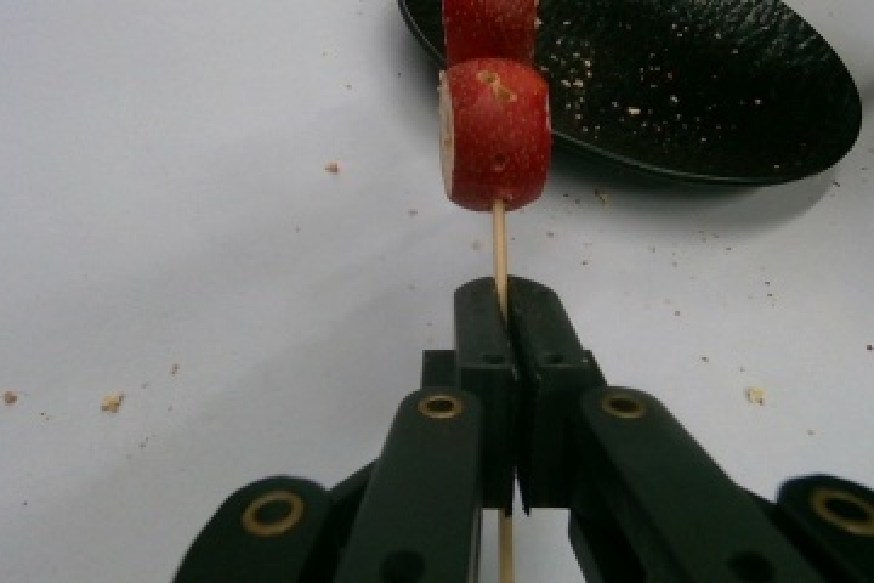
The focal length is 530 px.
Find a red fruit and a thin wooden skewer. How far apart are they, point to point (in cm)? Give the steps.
Red fruit: at (494, 105), depth ≈ 9.0 cm
Thin wooden skewer: at (501, 248), depth ≈ 9.8 cm
Offset across the image ≈ 2.4 cm
Depth offset = 9.8 - 9.0 = 0.8 cm
Distance = √(offset across the image² + depth offset²) = √(2.4² + 0.8²) = 2.5 cm
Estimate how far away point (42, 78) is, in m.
0.183
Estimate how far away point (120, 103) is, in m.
0.183
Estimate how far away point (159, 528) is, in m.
0.111
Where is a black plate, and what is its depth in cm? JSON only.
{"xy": [705, 91], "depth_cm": 23.6}
